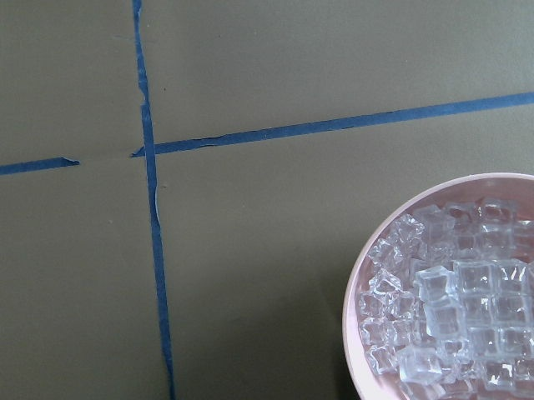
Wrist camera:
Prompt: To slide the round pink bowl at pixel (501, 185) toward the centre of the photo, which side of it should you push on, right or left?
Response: Right.

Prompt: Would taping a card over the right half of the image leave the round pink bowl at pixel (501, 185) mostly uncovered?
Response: No.

